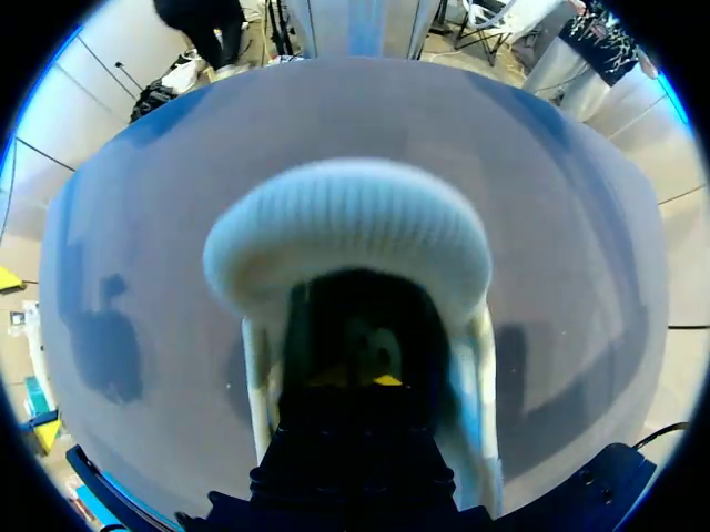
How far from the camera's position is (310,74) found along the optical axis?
16.2cm

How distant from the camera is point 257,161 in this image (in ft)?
0.50

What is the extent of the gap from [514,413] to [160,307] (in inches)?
11.83

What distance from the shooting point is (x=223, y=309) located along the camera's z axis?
0.14 metres

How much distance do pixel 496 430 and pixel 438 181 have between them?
0.20 m

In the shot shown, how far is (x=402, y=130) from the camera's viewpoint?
6.06 inches

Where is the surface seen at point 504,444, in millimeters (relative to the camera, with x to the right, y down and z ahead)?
(129, 149, 127)

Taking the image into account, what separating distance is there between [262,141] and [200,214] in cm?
7.5

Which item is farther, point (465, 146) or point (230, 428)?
point (465, 146)

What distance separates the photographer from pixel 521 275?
0.465ft

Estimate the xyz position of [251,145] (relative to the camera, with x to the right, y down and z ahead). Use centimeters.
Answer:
(-8.1, -9.9, 15.4)

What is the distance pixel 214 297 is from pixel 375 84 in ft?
0.72

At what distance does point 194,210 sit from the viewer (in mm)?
149

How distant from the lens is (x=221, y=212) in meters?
0.15

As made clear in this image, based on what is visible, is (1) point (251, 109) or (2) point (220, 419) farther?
(1) point (251, 109)

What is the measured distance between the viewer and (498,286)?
141 mm
